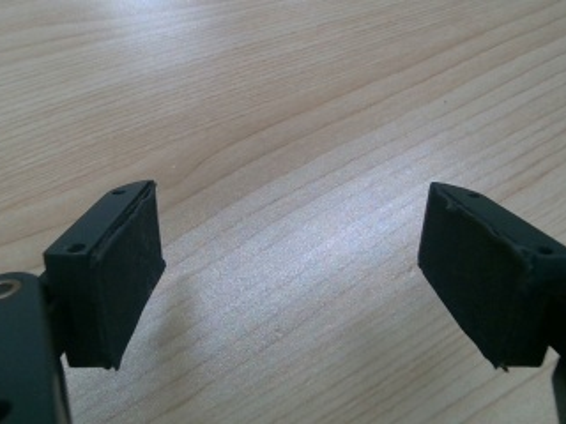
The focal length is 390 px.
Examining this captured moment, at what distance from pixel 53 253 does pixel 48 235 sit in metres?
0.076

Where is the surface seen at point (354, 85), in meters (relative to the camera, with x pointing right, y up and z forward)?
(0.032, 0.056, 0.173)

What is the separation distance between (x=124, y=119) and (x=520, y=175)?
0.527 ft

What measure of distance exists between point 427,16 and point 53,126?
0.187 meters

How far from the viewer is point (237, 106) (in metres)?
0.162

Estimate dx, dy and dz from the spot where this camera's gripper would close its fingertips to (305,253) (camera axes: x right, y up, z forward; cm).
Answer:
(0.2, -1.2, 2.0)

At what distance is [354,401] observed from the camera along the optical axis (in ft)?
0.365

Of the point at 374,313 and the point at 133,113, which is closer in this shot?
the point at 374,313

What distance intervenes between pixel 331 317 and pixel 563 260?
0.223 ft

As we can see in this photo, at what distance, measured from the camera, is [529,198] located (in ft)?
0.493

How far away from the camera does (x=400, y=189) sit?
148 millimetres

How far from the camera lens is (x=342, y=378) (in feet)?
0.373

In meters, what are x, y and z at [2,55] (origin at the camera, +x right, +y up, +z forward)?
(-0.126, 0.071, 0.166)

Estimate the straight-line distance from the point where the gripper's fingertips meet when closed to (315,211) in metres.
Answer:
0.029

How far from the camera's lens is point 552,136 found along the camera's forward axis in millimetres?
166

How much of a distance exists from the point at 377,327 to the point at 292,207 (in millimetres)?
50

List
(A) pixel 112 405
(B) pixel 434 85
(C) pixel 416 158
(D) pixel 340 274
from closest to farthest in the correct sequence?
(A) pixel 112 405 < (D) pixel 340 274 < (C) pixel 416 158 < (B) pixel 434 85

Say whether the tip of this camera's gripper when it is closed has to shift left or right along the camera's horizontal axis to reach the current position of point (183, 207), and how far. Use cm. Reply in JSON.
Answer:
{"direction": "left", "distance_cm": 4.1}

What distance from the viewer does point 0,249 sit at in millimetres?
124

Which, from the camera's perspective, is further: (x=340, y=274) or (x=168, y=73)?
(x=168, y=73)

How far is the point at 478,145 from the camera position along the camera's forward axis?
0.161 meters

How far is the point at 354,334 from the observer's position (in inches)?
4.73

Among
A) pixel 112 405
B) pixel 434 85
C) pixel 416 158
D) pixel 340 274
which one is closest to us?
pixel 112 405

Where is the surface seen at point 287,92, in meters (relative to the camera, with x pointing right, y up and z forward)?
(0.002, 0.052, 0.168)

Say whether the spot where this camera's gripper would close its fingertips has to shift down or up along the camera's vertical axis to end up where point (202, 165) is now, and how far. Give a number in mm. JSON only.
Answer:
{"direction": "up", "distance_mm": 20}

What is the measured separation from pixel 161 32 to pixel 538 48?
18.5 cm

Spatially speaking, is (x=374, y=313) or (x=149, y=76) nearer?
(x=374, y=313)
